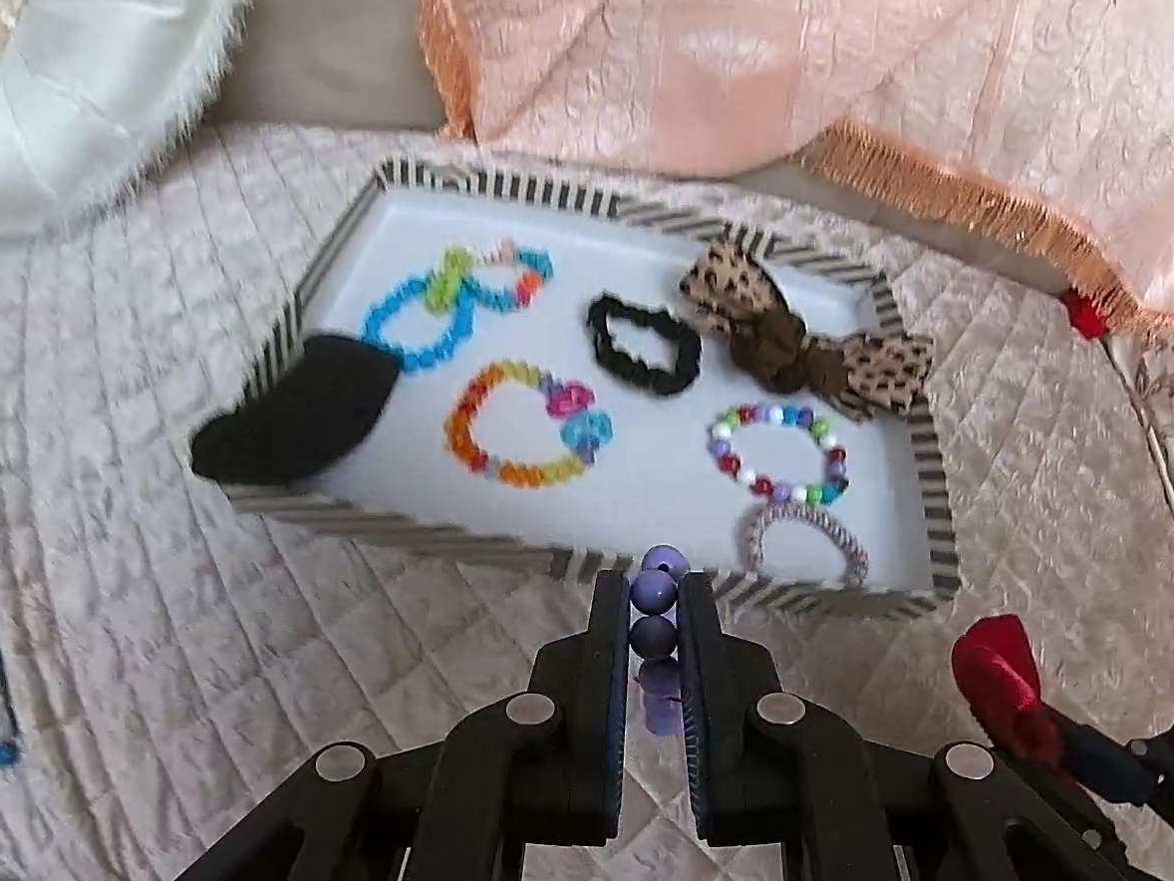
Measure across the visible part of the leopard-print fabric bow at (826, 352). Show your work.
Physical span: about 14.9 cm
Endpoints: (681, 277), (917, 400)
Apparent span = sqrt((917 - 681)^2 + (400 - 277)^2) = 266 px
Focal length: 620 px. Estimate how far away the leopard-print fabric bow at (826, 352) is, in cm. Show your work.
Distance from the camera = focal length * physical span / apparent span = 620 * 14.9 / 266 = 34.7 cm
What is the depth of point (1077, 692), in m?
0.271
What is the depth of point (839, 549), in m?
0.287
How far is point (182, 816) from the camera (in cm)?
14.9
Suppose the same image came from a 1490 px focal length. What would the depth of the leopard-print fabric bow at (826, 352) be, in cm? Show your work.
Distance from the camera = focal length * physical span / apparent span = 1490 * 14.9 / 266 = 83.5 cm
